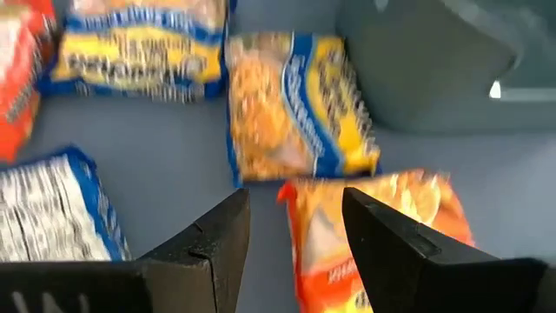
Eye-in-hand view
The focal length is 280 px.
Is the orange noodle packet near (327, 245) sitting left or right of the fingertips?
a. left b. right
b. right
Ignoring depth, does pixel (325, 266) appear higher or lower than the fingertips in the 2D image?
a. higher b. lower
b. lower
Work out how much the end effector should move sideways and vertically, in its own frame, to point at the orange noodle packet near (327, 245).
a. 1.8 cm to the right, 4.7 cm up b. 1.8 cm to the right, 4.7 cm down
b. 1.8 cm to the right, 4.7 cm down
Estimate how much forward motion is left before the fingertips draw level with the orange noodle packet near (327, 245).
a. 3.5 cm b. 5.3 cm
a. 3.5 cm
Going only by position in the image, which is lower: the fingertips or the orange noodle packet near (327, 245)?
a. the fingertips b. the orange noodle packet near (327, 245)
b. the orange noodle packet near (327, 245)
